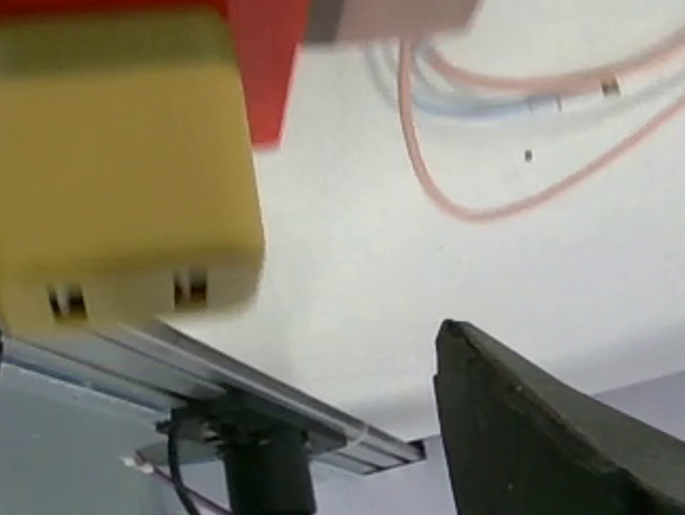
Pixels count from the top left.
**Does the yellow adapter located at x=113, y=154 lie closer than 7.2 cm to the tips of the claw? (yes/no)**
yes

